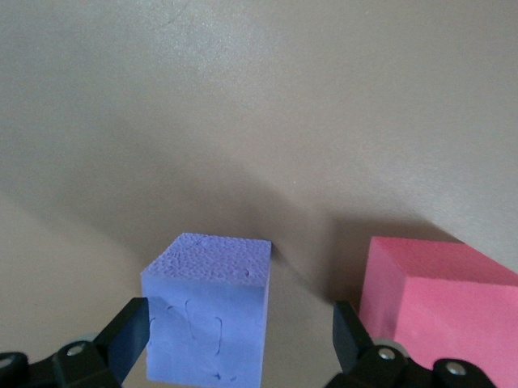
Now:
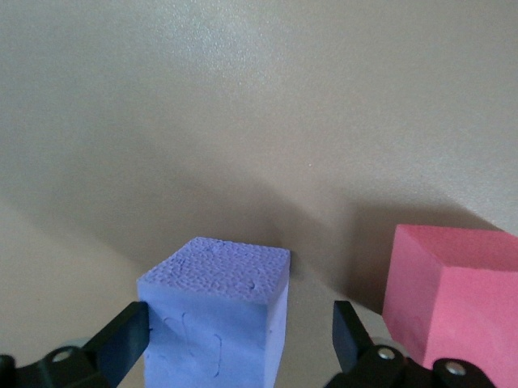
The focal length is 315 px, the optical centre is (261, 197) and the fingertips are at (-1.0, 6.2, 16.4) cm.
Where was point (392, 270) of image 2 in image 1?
[367, 276]
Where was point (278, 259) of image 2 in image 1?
[262, 249]
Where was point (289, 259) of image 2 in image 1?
[271, 249]
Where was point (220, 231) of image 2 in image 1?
[205, 227]
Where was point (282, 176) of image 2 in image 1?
[269, 190]
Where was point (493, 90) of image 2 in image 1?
[455, 120]
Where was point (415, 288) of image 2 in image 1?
[385, 294]
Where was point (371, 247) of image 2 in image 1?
[347, 255]
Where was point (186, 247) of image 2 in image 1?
[177, 242]
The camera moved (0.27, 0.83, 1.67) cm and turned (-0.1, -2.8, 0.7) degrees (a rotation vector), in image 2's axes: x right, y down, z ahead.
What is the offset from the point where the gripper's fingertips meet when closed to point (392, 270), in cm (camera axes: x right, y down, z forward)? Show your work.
Match in image 1: (367, 276)
Lens distortion: small
Without the rotation = (367, 276) rotated by (0.1, 2.8, -0.7) degrees = (385, 275)
Parallax in x = 385 − 392 = -7 px, too small to triangulate
Depth ≈ 17.7 cm
Right of the camera = (x − centre x) × depth / focal length = (392 − 261) × 17.7 / 315 = 7.4 cm
Down from the camera = (y − centre y) × depth / focal length = (270 − 197) × 17.7 / 315 = 4.1 cm
Offset = (right, down, depth) − fingertips = (7.4, 4.1, 17.7) − (-1.0, 6.2, 16.4) = (8.4, -2.1, 1.3) cm
Between the fingers? no
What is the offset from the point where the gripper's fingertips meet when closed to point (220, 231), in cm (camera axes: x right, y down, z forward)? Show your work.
Match in image 1: (205, 227)
Lens distortion: small
Without the rotation = (205, 227) rotated by (0.1, 2.8, -0.7) degrees = (221, 227)
Parallax in y = 227 − 231 = -4 px, too small to triangulate
Depth ≈ 19.1 cm
Right of the camera = (x − centre x) × depth / focal length = (220 − 261) × 19.1 / 315 = -2.5 cm
Down from the camera = (y − centre y) × depth / focal length = (231 − 197) × 19.1 / 315 = 2.1 cm
Offset = (right, down, depth) − fingertips = (-2.5, 2.1, 19.1) − (-1.0, 6.2, 16.4) = (-1.5, -4.1, 2.7) cm
Between the fingers? no
